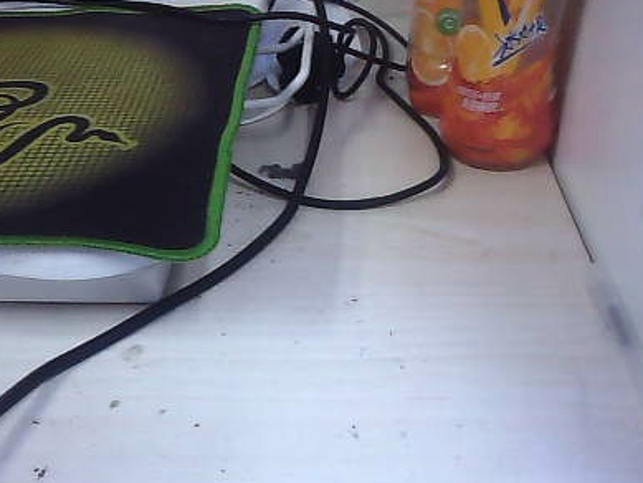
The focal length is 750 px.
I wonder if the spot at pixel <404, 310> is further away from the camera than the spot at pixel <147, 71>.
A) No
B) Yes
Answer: A) No
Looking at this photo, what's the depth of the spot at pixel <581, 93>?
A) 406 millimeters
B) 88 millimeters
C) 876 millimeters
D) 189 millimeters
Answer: A) 406 millimeters
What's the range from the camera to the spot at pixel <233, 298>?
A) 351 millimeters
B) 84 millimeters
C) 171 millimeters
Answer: A) 351 millimeters
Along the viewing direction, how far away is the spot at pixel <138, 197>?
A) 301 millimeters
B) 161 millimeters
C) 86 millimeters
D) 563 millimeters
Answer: A) 301 millimeters
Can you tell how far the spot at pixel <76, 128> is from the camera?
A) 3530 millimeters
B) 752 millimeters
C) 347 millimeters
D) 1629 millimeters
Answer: C) 347 millimeters
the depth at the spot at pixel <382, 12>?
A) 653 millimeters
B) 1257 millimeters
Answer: A) 653 millimeters
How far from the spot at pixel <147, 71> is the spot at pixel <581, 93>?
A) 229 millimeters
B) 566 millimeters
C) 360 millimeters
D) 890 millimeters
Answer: A) 229 millimeters
